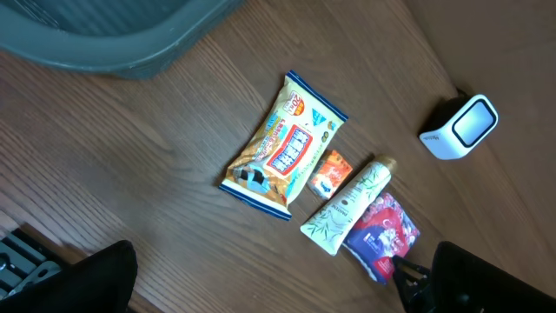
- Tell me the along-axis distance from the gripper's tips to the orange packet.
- 366 millimetres.
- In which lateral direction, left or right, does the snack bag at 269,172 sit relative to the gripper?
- Left.
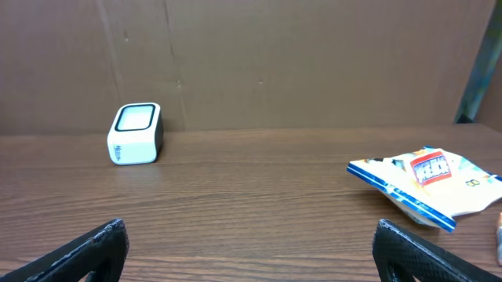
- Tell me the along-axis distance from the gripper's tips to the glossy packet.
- 236 millimetres.
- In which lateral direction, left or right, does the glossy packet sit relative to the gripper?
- Right.
